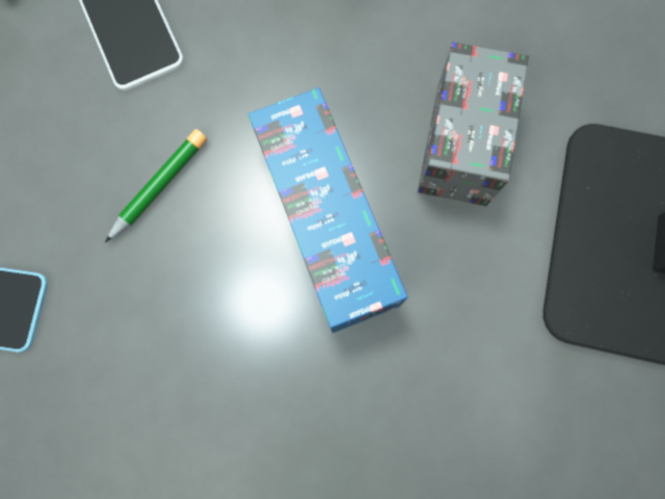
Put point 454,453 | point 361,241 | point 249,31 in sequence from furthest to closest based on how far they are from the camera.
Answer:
point 249,31 > point 454,453 > point 361,241

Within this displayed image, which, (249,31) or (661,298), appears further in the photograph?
(249,31)

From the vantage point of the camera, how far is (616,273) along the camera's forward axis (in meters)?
0.496

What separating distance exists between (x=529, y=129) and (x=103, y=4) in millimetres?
468

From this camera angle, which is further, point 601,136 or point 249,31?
point 249,31

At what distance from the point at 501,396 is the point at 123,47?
0.515m

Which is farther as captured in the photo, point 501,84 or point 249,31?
point 249,31

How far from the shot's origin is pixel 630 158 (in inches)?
20.46

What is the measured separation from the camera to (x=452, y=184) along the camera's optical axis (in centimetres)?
48.6

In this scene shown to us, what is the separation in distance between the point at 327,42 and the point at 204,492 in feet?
1.502

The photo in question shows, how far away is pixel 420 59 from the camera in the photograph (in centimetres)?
55.9

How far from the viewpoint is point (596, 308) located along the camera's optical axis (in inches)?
19.28

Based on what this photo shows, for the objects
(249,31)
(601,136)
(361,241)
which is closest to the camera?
(361,241)

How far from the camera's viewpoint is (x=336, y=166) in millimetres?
461

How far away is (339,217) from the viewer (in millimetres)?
451

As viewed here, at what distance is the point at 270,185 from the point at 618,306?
34.7 centimetres

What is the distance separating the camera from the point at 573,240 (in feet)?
1.653

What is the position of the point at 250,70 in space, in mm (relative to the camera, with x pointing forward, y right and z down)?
(561, -86, -188)

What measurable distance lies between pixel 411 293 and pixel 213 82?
299 millimetres

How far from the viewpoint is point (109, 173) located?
0.540 metres

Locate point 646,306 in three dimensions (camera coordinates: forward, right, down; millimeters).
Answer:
(489, 288, 52)

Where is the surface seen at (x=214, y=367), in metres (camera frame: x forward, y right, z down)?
(0.497, -0.110, 0.110)

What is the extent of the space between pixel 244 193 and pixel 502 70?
266mm
